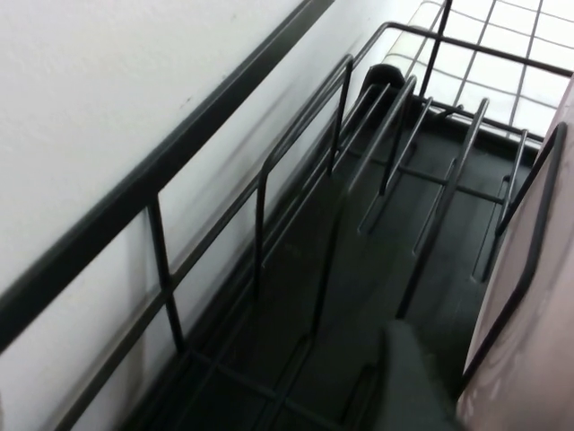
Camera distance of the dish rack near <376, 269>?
273mm
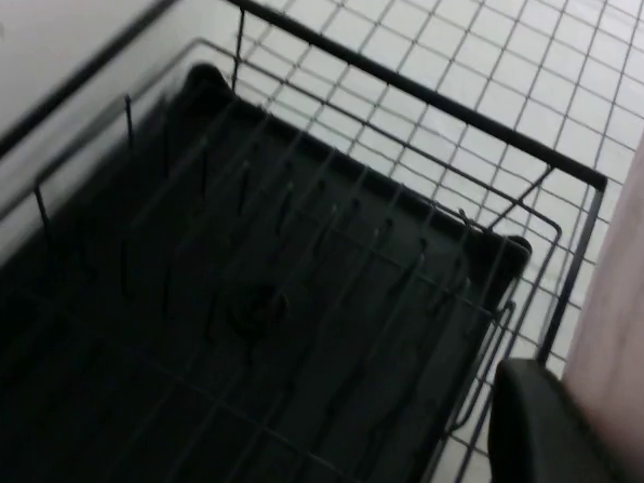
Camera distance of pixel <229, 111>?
502mm
